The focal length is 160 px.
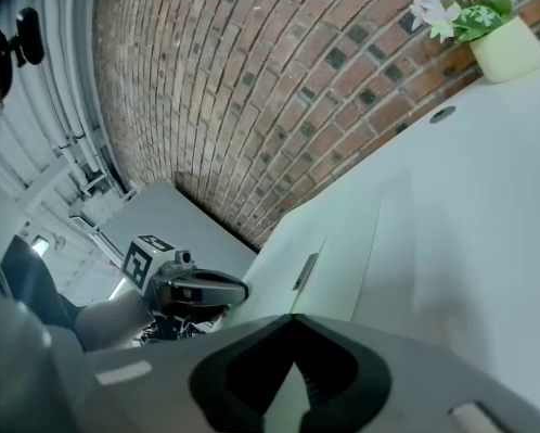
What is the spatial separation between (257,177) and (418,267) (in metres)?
0.643

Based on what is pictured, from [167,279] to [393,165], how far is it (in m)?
0.404

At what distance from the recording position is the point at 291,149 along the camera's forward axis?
20.40 inches

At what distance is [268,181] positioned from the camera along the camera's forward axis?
0.669 metres

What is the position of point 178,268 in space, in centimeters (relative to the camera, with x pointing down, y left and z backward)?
(7.6, 14.2, -23.2)

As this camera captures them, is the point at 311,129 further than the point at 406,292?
Yes

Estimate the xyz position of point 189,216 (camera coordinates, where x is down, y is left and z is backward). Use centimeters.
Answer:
(-0.6, 48.9, -96.4)

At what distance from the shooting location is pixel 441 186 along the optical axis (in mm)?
122

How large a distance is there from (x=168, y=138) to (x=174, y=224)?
469 millimetres

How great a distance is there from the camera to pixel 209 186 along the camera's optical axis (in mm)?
905

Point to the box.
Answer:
[326,239]

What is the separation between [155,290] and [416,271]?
0.985ft

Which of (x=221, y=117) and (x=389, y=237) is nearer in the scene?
(x=389, y=237)

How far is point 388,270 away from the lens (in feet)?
0.411

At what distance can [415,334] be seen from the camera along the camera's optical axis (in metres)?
0.067

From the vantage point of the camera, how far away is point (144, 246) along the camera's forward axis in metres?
0.201

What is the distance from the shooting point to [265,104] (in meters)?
0.456

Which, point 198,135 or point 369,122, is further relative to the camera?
point 198,135
